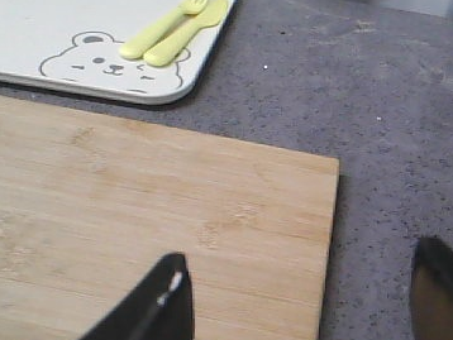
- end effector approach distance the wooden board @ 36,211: 21.5 centimetres.
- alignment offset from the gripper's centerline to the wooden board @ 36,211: Left by 15.1 centimetres / down by 10.1 centimetres.
